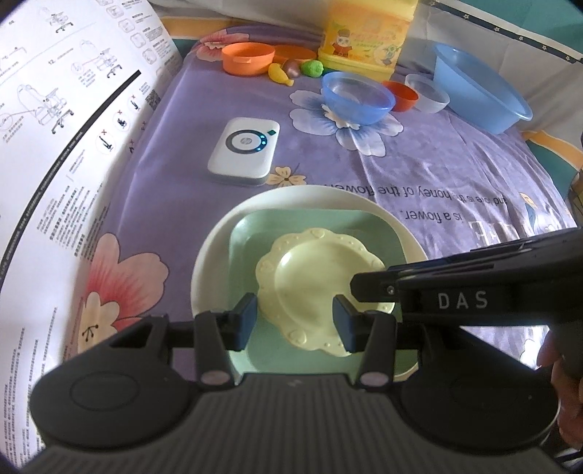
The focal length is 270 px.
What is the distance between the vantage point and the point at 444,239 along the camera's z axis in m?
0.26

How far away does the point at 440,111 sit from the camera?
43.4 centimetres

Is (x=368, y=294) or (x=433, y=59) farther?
(x=433, y=59)

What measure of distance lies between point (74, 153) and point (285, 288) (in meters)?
0.27

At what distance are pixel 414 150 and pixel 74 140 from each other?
0.43 metres

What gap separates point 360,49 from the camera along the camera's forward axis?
0.39 meters

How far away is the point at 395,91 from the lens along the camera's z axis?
15.67 inches

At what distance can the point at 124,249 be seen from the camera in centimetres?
20.8

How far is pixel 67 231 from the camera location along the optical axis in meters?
0.20

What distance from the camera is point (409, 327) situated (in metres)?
0.09

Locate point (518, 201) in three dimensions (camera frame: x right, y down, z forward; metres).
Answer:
(0.359, -0.054, 0.321)

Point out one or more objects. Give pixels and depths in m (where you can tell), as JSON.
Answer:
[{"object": "large instruction sheet", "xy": [54, 145]}, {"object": "blue bowl", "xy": [357, 97]}, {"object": "white round plate", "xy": [207, 263], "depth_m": 0.191}, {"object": "small pale yellow scalloped plate", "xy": [313, 280], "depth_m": 0.176}, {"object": "green square plate", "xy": [254, 233], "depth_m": 0.218}, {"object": "blue basin", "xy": [480, 87], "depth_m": 0.352}]

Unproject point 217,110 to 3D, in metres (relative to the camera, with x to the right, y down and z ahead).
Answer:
(-0.101, -0.165, 0.324)

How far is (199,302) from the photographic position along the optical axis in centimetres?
17.2

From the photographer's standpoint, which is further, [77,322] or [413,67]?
[413,67]

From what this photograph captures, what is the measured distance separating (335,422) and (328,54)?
51.0 centimetres

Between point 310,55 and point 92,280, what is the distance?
0.50 metres

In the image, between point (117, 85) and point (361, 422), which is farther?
point (117, 85)
